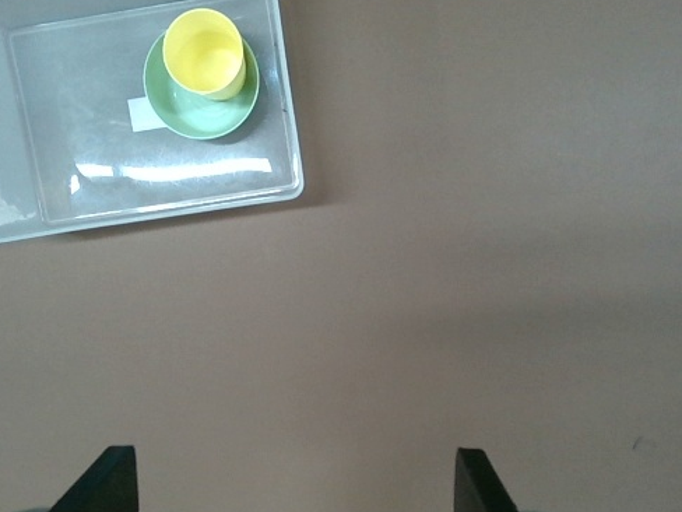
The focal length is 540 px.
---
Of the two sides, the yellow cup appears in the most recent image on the left.
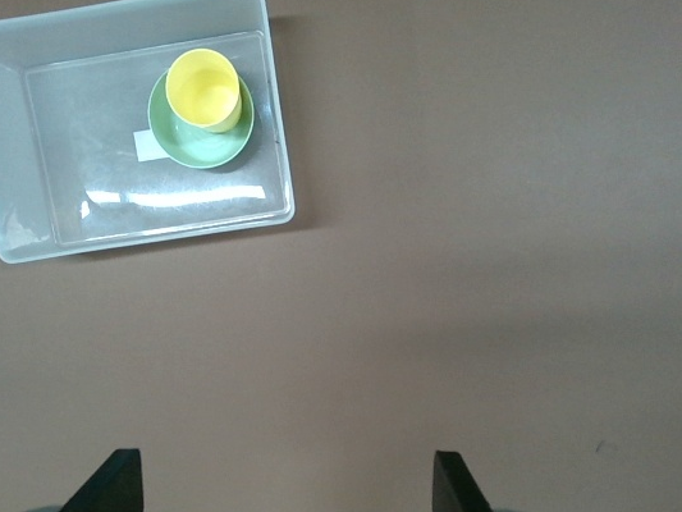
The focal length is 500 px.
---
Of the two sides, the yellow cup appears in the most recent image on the left.
